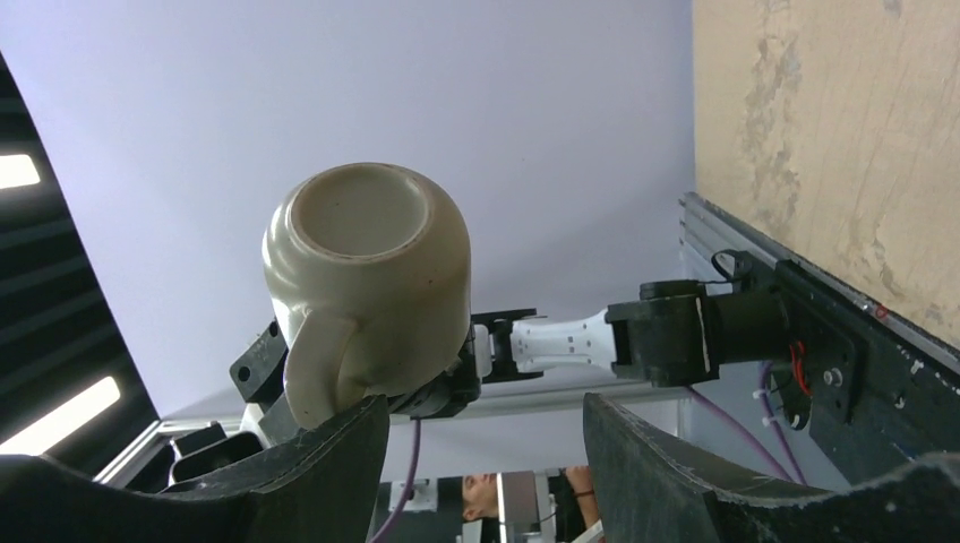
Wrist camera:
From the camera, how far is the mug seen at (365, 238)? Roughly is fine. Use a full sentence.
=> From where the picture was taken, the mug seen at (365, 238) is about 5 in away.
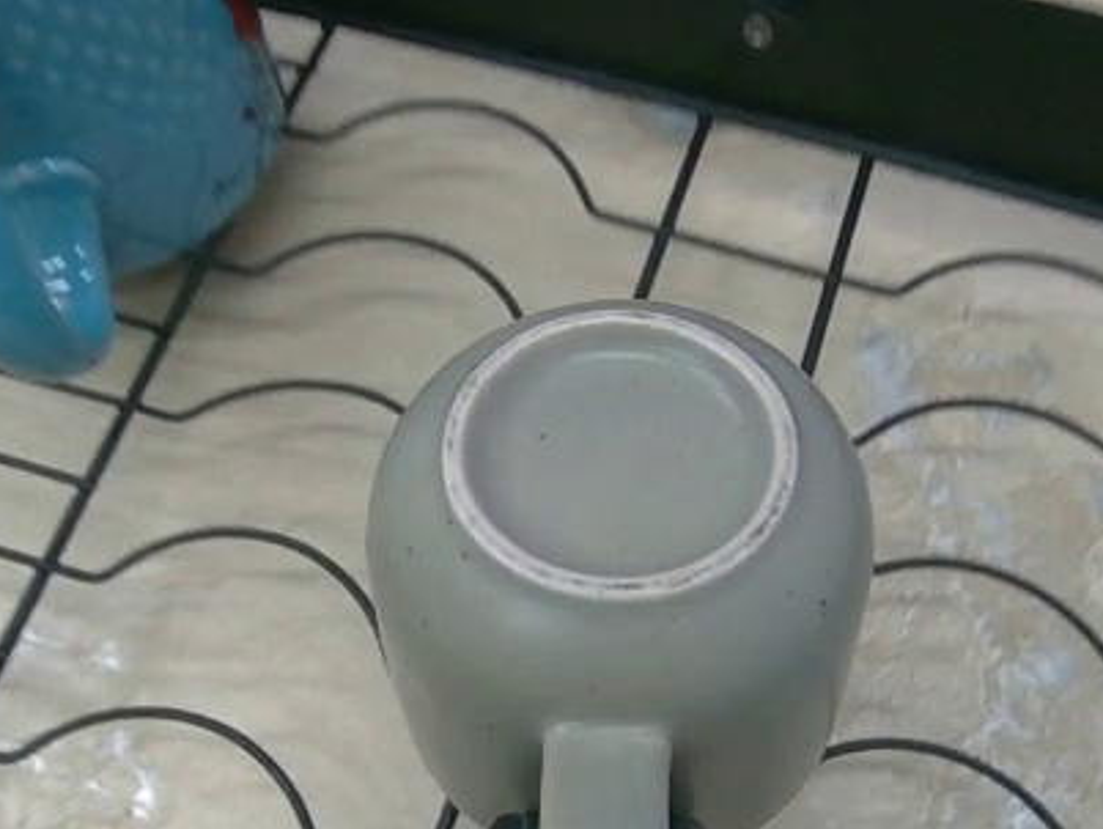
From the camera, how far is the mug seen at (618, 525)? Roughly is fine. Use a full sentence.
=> From where the picture was taken, the mug seen at (618, 525) is about 5 in away.
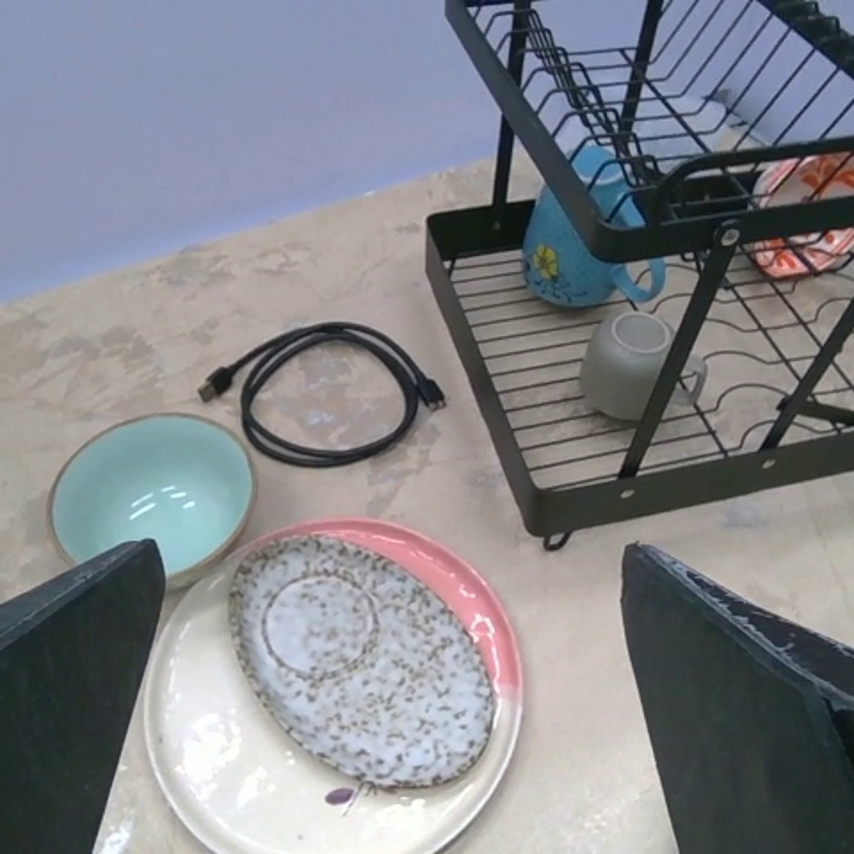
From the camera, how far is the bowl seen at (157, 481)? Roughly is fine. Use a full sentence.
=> From where the picture was taken, the bowl seen at (157, 481) is about 19 in away.
